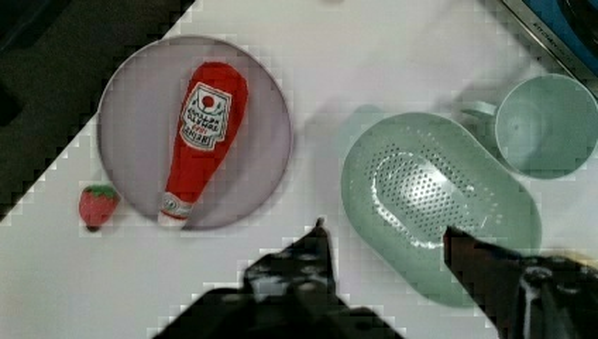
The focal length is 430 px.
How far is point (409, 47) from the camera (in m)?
0.584
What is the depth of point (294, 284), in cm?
11.1
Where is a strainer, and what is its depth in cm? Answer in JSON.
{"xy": [433, 197], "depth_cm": 55.3}
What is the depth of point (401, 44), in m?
0.584
